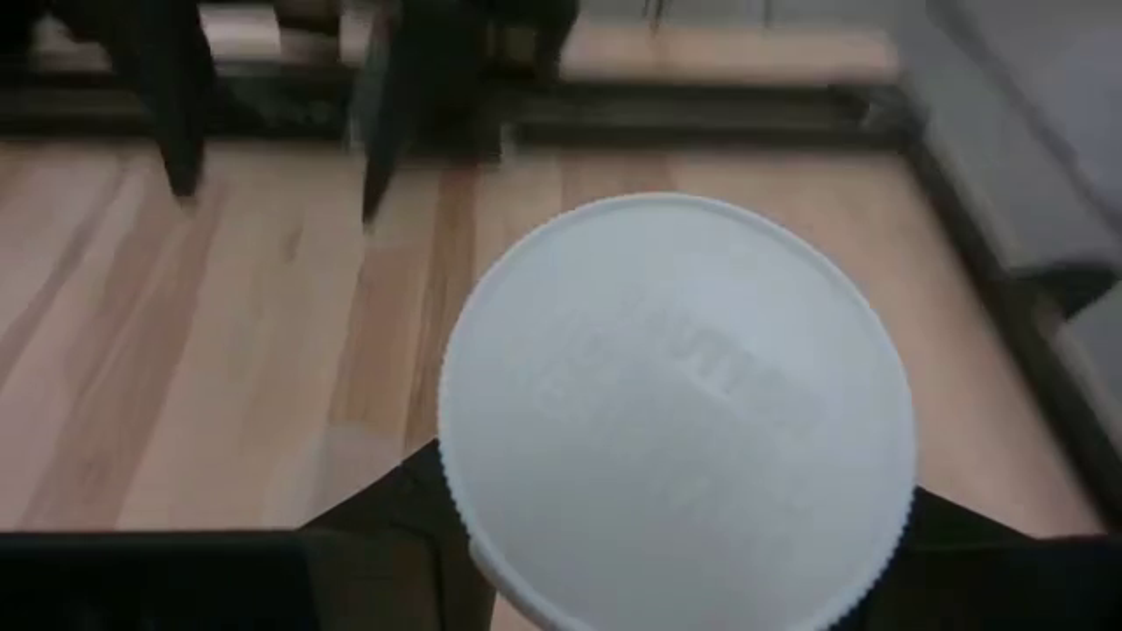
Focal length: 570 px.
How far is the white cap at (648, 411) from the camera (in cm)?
6.1
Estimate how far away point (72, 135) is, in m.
0.412
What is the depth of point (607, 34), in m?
0.520
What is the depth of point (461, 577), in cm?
6.8
